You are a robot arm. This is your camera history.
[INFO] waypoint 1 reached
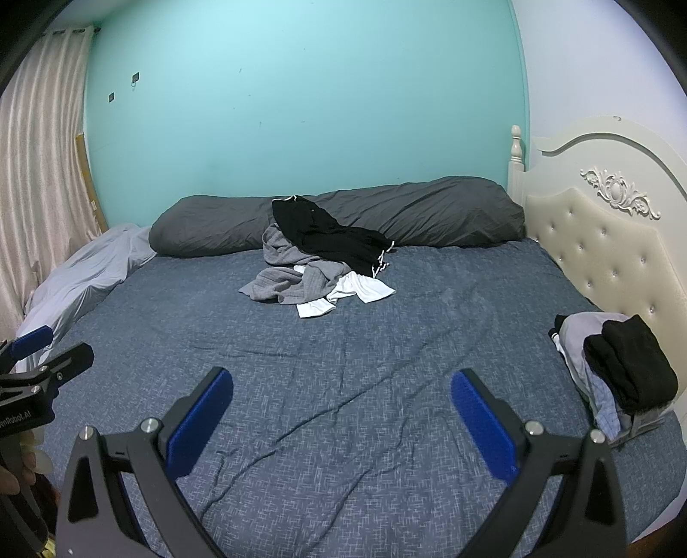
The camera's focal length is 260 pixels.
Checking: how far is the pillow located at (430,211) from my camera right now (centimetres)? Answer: 104.8 cm
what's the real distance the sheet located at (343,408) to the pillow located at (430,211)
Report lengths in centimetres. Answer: 88.5 cm
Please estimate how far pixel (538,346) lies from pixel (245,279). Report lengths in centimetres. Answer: 101.0 cm
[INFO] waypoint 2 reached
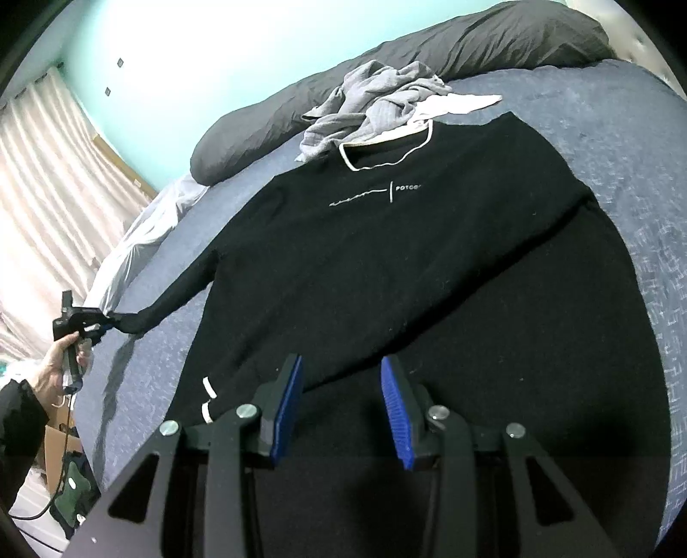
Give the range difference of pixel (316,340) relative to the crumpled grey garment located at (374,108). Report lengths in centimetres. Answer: -27.3 cm
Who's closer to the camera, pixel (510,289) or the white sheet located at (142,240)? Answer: pixel (510,289)
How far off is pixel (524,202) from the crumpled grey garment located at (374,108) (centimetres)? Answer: 46.5 cm
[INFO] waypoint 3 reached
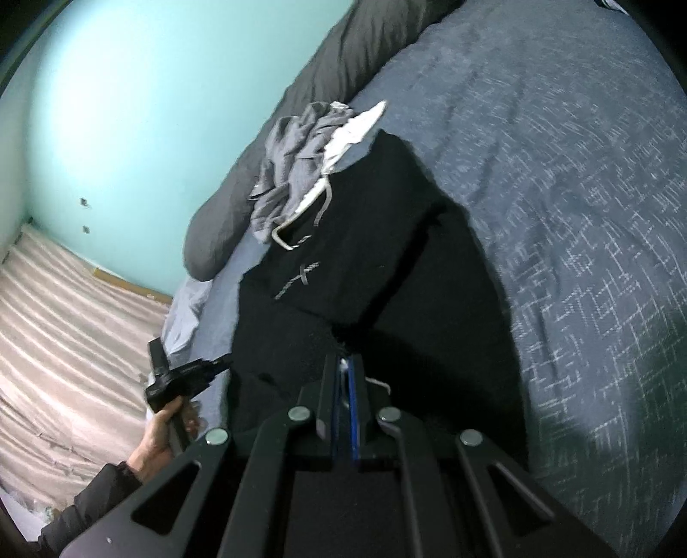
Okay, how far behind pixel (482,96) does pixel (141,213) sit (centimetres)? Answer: 109.6 cm
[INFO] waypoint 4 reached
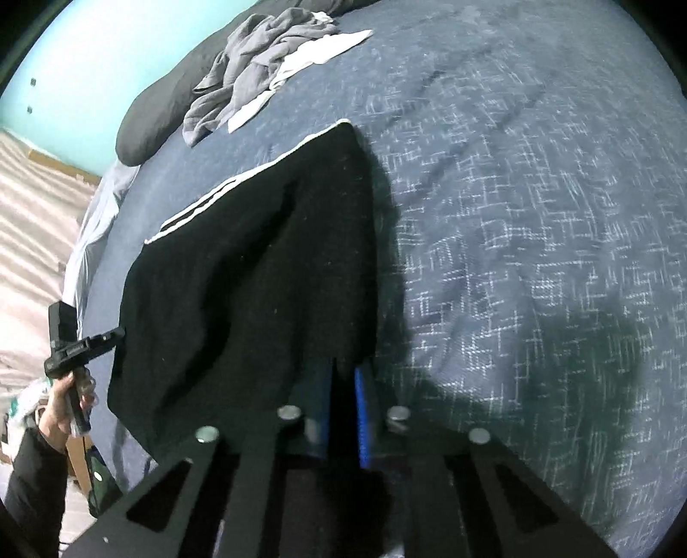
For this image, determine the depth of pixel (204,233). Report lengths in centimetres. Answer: 21.8 cm
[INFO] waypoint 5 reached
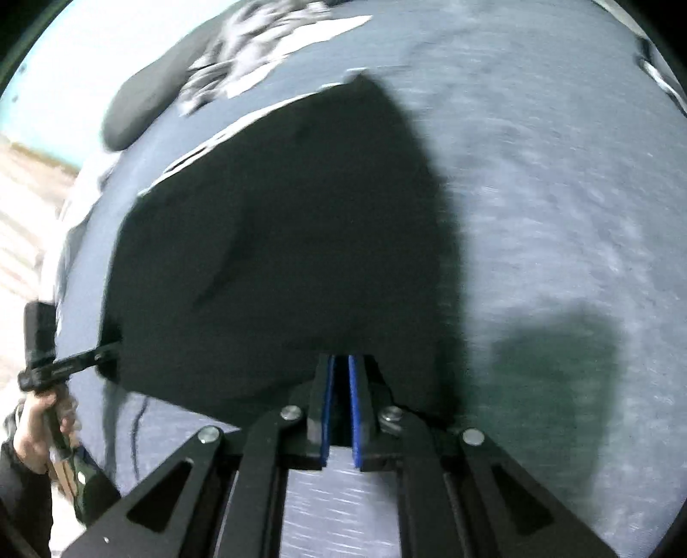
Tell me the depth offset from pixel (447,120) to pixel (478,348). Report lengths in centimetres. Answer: -4.6 cm
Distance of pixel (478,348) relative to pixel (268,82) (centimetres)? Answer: 43.6 cm
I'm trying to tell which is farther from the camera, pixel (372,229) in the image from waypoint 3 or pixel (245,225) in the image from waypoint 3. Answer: pixel (245,225) in the image from waypoint 3
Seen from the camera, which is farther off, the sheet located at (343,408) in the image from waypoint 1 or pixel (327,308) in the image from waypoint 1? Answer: pixel (327,308) in the image from waypoint 1
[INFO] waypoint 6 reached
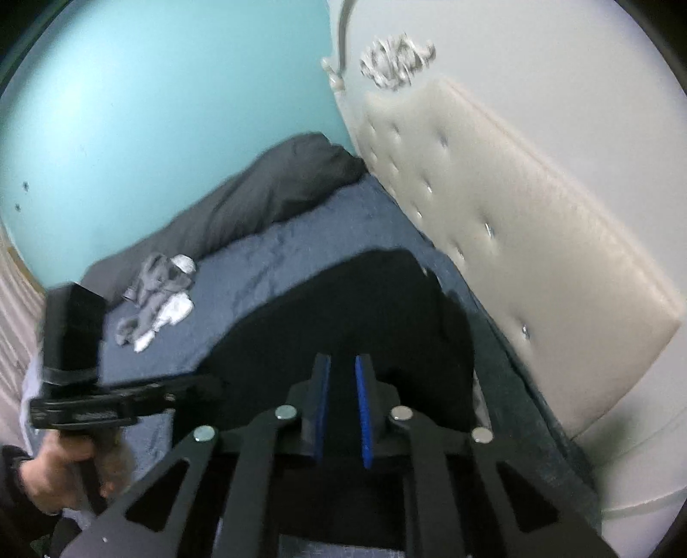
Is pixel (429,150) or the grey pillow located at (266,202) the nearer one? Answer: pixel (429,150)
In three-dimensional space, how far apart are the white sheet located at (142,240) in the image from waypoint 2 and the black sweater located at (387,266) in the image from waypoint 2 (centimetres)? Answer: 118.3 cm
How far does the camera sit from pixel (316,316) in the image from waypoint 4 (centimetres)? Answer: 14.7 cm
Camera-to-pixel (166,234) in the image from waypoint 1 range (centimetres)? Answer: 112.7 cm
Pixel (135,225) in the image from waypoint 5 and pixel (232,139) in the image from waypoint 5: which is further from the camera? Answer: pixel (135,225) in the image from waypoint 5
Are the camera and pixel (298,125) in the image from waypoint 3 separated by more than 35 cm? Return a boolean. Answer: true
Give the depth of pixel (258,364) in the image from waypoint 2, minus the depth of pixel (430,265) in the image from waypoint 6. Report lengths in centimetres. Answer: -29.7 cm
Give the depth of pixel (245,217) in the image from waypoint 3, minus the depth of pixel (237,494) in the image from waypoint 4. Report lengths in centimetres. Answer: 94.4 cm
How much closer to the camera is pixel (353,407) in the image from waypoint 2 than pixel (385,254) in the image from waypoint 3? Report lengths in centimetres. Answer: 6.3 cm
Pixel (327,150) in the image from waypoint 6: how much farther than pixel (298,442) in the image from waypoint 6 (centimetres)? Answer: 83.2 cm
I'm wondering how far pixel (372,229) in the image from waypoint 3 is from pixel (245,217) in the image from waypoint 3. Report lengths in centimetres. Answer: 88.1 cm
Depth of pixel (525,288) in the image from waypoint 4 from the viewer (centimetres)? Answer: 10.6 cm
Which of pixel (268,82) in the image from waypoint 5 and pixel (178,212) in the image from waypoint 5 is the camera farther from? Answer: pixel (268,82) in the image from waypoint 5
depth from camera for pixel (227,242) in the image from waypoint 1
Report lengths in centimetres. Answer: 112.3 cm
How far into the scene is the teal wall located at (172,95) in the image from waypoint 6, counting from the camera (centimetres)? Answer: 82.4 cm
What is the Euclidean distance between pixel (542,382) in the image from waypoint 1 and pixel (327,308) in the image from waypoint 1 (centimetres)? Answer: 63.4 cm
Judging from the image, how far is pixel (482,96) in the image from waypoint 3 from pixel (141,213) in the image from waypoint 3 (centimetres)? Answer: 186.0 cm
